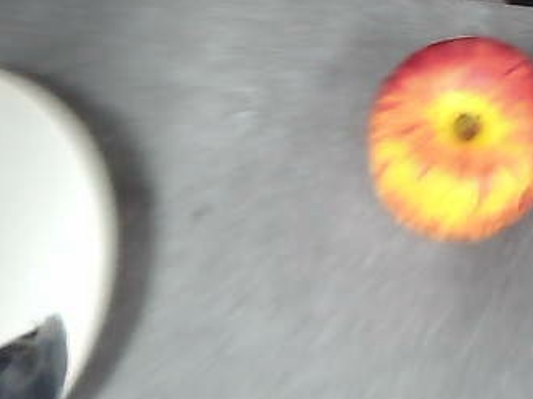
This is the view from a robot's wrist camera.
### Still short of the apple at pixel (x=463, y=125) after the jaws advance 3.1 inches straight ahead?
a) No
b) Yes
b

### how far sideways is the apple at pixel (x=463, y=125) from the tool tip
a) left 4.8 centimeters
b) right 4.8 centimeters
b

